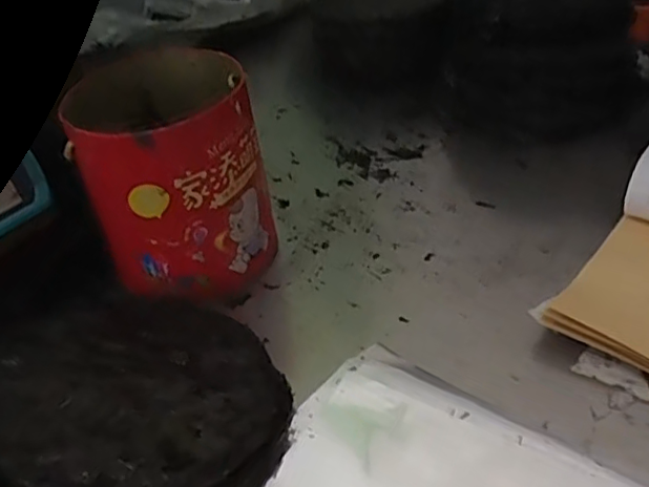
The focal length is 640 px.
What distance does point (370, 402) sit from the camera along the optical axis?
47.6 cm

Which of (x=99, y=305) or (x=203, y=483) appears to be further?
(x=99, y=305)

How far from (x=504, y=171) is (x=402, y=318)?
0.262m

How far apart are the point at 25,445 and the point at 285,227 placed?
13.60 inches

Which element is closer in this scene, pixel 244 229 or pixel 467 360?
pixel 467 360

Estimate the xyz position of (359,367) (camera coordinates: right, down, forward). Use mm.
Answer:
(28, 98, 506)

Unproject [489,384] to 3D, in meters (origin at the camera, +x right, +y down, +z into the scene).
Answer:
(0.126, 0.108, 0.491)

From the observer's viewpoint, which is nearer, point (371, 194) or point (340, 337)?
point (340, 337)

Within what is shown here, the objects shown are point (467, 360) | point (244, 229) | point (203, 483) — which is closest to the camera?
point (203, 483)

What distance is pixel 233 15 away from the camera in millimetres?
1013

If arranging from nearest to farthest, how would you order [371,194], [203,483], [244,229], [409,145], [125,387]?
[203,483], [125,387], [244,229], [371,194], [409,145]

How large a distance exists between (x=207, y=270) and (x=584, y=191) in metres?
0.433

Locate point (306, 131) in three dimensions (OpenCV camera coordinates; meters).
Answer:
(-0.024, -0.149, 0.853)

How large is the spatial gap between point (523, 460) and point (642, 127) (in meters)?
0.494

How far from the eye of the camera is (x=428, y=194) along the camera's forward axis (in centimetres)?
70.0

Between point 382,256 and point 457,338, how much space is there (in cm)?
13.2

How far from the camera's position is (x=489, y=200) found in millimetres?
692

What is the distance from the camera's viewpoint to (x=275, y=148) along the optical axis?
813 mm

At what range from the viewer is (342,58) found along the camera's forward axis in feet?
2.876

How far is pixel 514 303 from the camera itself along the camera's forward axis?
1.843ft

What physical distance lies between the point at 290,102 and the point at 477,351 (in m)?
0.541

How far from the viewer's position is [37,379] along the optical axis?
462 millimetres

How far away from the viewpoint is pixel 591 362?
19.77 inches
